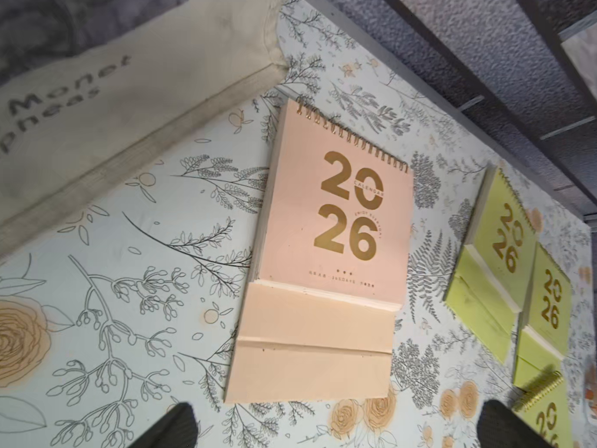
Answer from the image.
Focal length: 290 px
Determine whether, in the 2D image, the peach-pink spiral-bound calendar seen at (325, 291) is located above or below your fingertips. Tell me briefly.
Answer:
The peach-pink spiral-bound calendar seen at (325, 291) appears above the fingertips in the 2D image.
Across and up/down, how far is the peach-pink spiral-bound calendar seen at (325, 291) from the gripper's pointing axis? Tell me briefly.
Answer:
Move the gripper 0.7 centimeters left and 4.9 centimeters down.
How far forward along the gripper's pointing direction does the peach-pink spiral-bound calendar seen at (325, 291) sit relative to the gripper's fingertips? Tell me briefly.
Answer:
13.4 centimeters or so.
